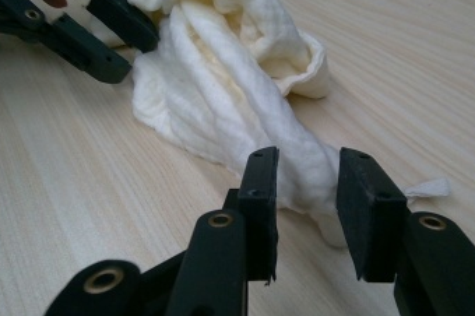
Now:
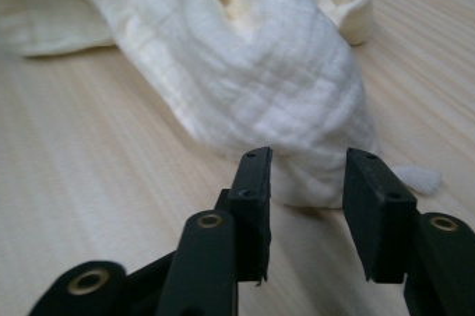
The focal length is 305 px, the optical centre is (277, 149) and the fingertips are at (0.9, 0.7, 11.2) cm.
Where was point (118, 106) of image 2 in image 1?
[111, 149]
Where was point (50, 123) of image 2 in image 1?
[50, 165]
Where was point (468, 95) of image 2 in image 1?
[419, 133]
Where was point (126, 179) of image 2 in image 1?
[115, 215]
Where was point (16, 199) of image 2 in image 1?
[15, 235]
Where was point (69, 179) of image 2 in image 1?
[64, 216]
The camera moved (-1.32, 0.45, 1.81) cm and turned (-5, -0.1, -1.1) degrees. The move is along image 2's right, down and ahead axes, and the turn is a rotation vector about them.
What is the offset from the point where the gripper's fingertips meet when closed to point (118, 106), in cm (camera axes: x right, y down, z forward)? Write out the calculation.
In image 1: (111, 149)
Lens distortion: small
Corrected for the turn = (111, 149) rotated by (5, 0.1, 1.1) degrees = (111, 119)
Shift in y = 119 − 106 = 13 px
Pixels from centre = 119 − 149 = -30 px
Depth = (focal length × move down − pixels from centre × move ahead) / shift = (305 × 0.45 − (-30) × 1.81) / 13 = (137.25 − (-54.3)) / 13 = 191.55 / 13 = 14.7 cm
Right of the camera = (x − centre x) × depth / focal length = (118 − 277) × 14.7 / 305 = -7.7 cm
Down from the camera = (y − centre y) × depth / focal length = (106 − 149) × 14.7 / 305 = -2.1 cm
Offset = (right, down, depth) − fingertips = (-7.7, -2.1, 14.7) − (0.9, 0.7, 11.2) = (-8.6, -2.8, 3.5) cm
Is that point where the fingertips would close? no
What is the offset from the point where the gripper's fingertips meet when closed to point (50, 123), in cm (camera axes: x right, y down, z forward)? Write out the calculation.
In image 1: (50, 165)
Lens distortion: small
Corrected for the turn = (50, 165) rotated by (5, 0.1, 1.1) degrees = (51, 134)
Shift in y = 134 − 123 = 11 px
Pixels from centre = 134 − 149 = -15 px
Depth = (focal length × move down − pixels from centre × move ahead) / shift = (305 × 0.45 − (-15) × 1.81) / 11 = (137.25 − (-27.15)) / 11 = 164.4 / 11 = 14.9 cm
Right of the camera = (x − centre x) × depth / focal length = (50 − 277) × 14.9 / 305 = -11.1 cm
Down from the camera = (y − centre y) × depth / focal length = (123 − 149) × 14.9 / 305 = -1.3 cm
Offset = (right, down, depth) − fingertips = (-11.1, -1.3, 14.9) − (0.9, 0.7, 11.2) = (-12.0, -2.0, 3.7) cm
Is that point where the fingertips would close? no
